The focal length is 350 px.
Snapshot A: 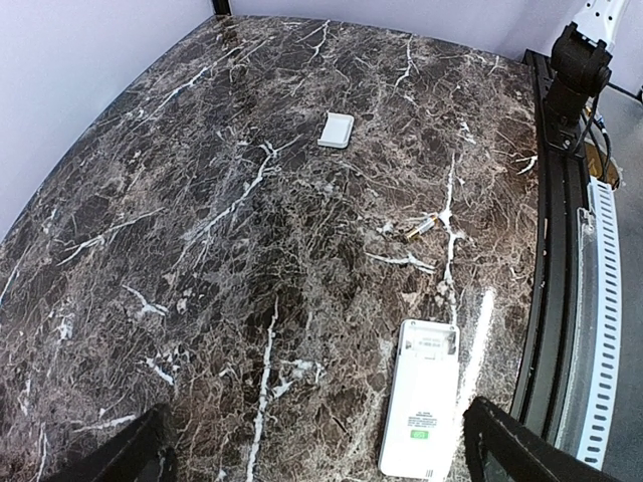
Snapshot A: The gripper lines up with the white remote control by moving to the right.
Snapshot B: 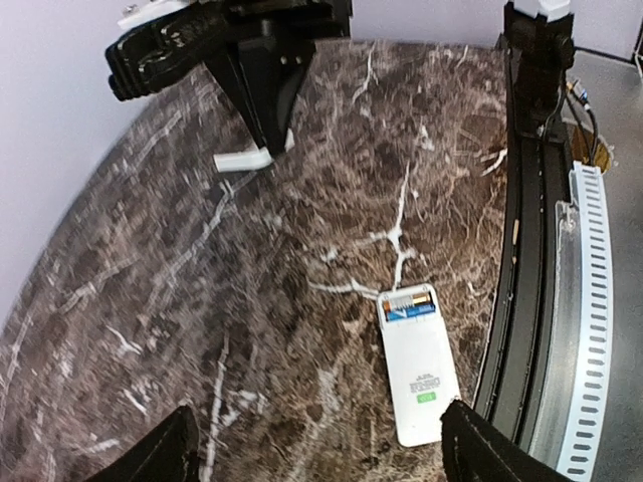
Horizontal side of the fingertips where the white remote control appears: right
